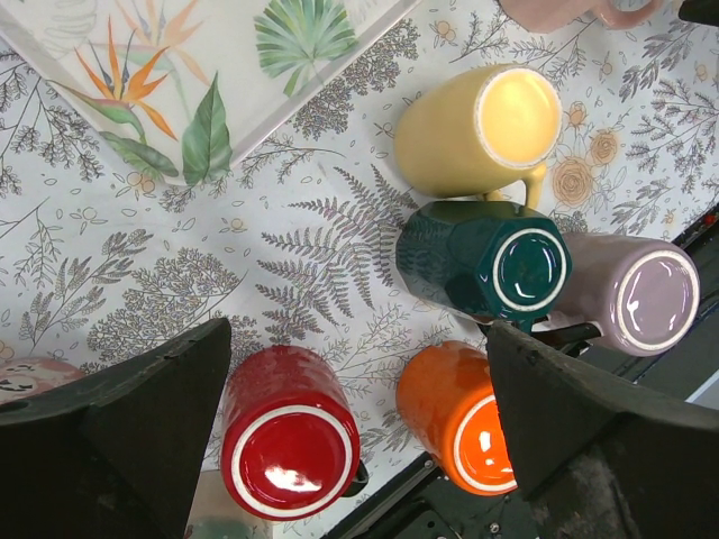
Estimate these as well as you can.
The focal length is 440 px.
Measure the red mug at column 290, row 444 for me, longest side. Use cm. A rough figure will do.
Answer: 11
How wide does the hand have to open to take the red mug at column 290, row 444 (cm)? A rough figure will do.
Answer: 8
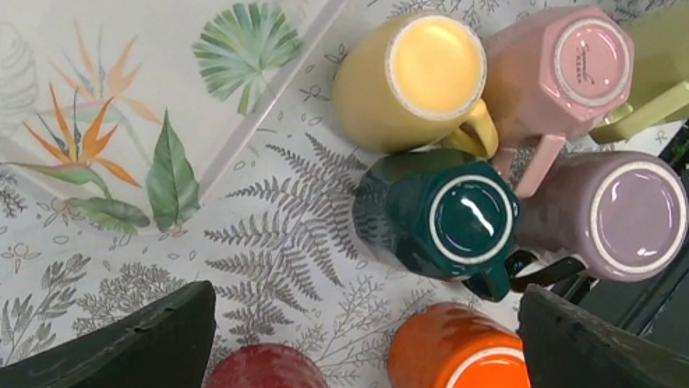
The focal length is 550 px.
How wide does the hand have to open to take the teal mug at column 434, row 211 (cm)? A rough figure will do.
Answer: 7
